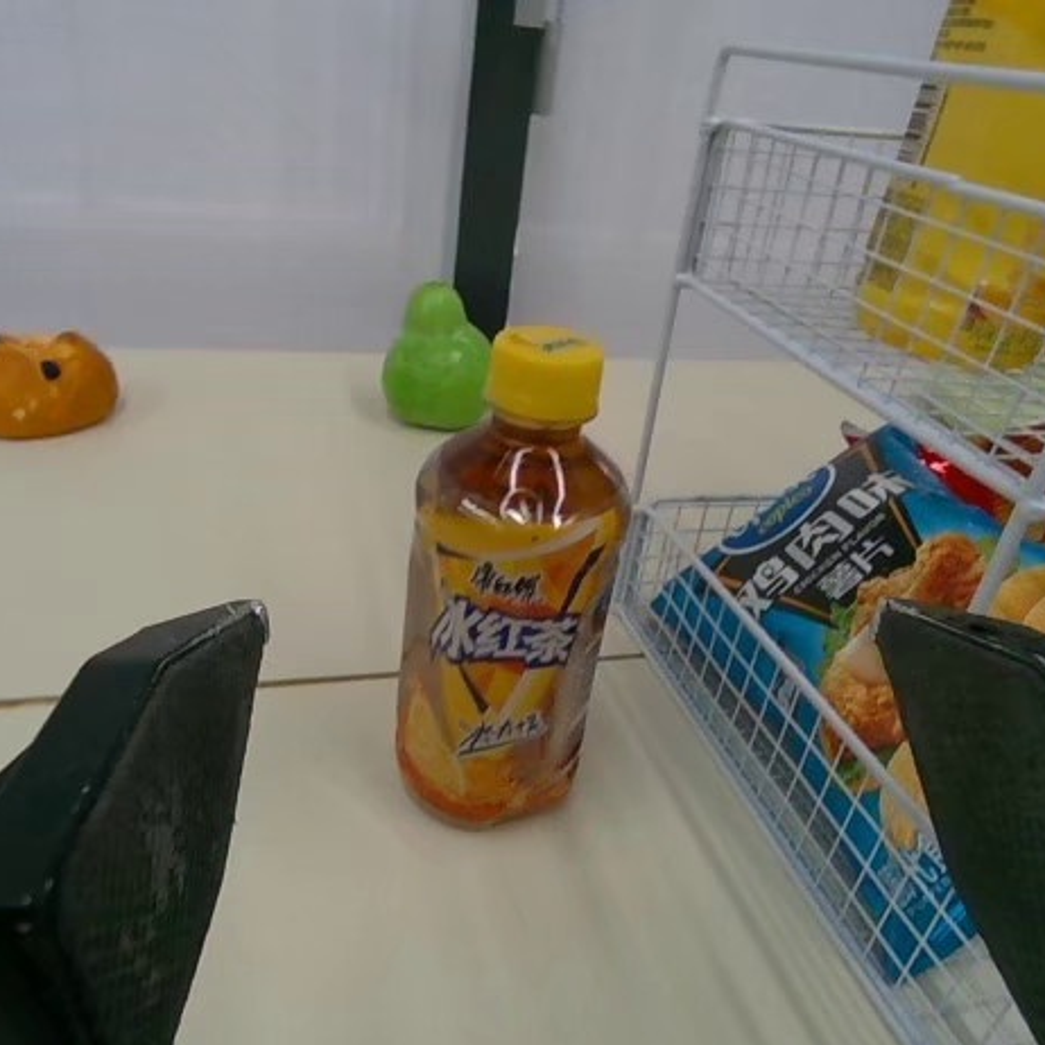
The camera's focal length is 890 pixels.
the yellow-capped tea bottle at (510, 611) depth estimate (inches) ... 9.7
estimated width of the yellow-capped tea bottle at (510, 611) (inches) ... 2.3
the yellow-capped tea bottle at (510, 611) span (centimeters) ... 15.5
